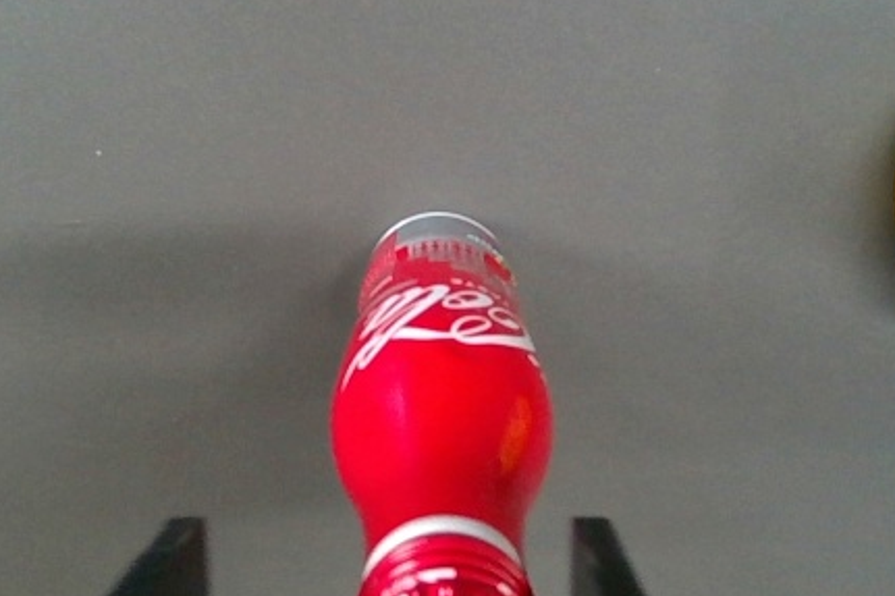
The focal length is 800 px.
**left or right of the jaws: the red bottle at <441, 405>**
Right!

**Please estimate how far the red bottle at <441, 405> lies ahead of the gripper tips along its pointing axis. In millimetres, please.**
Estimated 8 mm.

